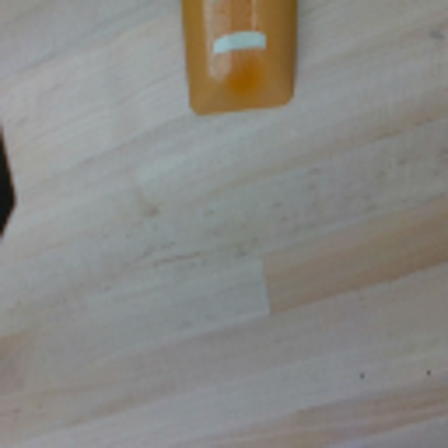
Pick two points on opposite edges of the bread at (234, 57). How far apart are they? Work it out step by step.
Physical span: about 4.5 cm
Edges: (187, 57), (295, 57)
Span in pixels = 295 - 187 = 108 px
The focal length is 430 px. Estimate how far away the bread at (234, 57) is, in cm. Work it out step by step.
Depth = focal length * physical span / span in pixels = 430 * 4.5 / 108 = 17.9 cm
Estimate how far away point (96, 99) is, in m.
0.21
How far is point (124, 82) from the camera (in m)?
0.21
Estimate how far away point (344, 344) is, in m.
0.28
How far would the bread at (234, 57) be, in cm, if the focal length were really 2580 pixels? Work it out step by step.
Depth = focal length * physical span / span in pixels = 2580 * 4.5 / 108 = 107.5 cm
